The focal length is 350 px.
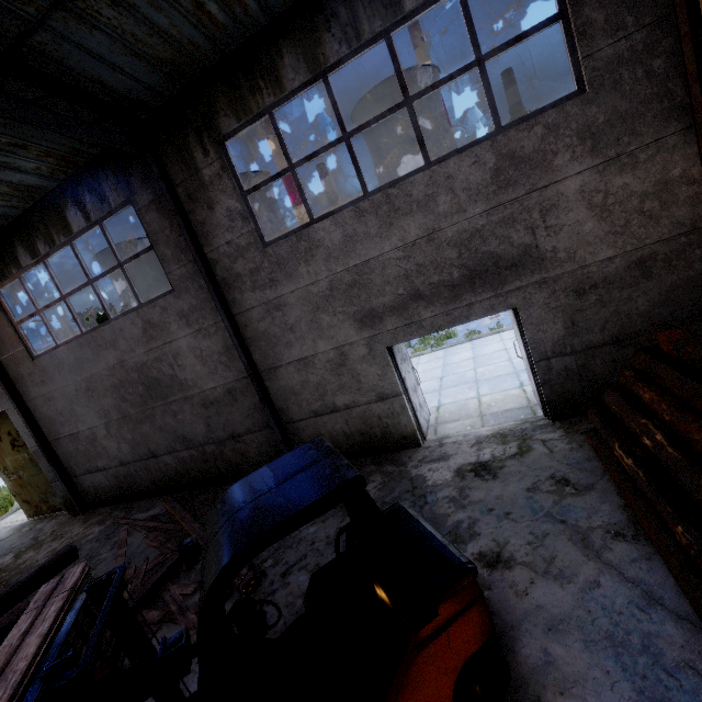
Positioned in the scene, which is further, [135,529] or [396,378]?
[135,529]

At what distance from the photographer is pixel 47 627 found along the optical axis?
105 inches

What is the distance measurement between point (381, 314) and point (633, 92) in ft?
15.2

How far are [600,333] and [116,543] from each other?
1094 centimetres

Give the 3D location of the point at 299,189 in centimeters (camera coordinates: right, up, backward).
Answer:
(-92, 293, -636)

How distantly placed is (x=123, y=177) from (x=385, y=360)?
21.5 ft

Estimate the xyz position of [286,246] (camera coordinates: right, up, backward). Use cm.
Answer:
(-122, 200, -669)

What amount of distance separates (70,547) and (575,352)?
30.7 feet

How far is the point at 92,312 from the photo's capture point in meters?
34.8

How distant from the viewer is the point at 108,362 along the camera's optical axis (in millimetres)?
8930

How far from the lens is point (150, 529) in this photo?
810cm

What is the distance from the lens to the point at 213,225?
6984mm

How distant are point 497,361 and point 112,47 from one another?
10457 mm

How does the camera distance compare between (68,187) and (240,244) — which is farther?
(68,187)

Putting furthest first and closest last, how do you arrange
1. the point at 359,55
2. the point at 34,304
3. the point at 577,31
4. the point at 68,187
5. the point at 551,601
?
the point at 34,304 > the point at 68,187 > the point at 359,55 > the point at 577,31 > the point at 551,601

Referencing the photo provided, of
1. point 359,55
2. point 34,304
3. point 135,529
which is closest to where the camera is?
point 359,55

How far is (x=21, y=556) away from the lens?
9.64m

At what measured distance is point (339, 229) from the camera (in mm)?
6316

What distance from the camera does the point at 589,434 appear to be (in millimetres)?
5172

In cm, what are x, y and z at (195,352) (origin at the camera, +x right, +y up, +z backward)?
(-356, -4, -805)

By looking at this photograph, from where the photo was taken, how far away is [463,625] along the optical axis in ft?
8.77

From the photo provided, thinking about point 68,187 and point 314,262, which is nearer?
point 314,262

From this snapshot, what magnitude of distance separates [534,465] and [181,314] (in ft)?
24.6
